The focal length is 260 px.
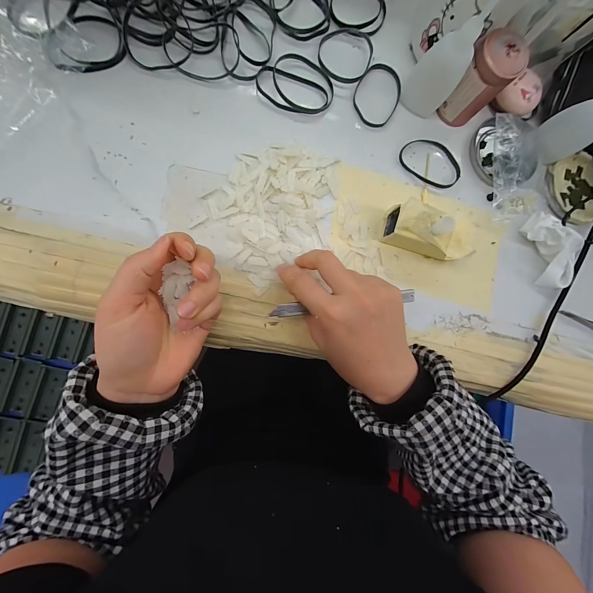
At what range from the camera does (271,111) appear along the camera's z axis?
0.860 feet

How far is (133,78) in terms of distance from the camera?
0.246m

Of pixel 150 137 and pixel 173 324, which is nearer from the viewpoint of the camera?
pixel 173 324

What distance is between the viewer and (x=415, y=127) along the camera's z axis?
285mm

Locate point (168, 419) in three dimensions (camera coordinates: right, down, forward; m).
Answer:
(-0.097, 0.093, 0.197)

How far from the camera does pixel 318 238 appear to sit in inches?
10.28

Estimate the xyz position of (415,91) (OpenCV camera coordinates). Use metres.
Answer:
(0.124, -0.212, 0.270)

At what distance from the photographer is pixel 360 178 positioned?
27.5 centimetres

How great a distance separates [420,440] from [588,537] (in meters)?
0.624

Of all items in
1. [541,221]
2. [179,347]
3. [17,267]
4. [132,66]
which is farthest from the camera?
[541,221]

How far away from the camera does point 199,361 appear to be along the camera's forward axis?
1.494ft

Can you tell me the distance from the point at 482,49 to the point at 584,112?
5.26 inches

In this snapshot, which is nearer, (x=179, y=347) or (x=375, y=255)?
(x=179, y=347)

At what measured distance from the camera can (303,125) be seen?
26.7 centimetres

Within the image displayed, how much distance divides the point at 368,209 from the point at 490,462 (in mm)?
255

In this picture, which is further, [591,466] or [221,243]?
[591,466]

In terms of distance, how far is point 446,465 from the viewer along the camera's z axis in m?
0.225

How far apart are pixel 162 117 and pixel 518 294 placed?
41.8cm

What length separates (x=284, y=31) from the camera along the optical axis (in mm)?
267

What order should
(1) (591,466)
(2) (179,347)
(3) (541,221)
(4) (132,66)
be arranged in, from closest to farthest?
(2) (179,347) → (4) (132,66) → (3) (541,221) → (1) (591,466)

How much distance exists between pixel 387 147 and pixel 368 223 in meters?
0.087

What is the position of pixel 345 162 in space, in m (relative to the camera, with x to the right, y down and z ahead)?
(0.052, -0.140, 0.272)

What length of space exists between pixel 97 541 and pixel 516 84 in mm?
599
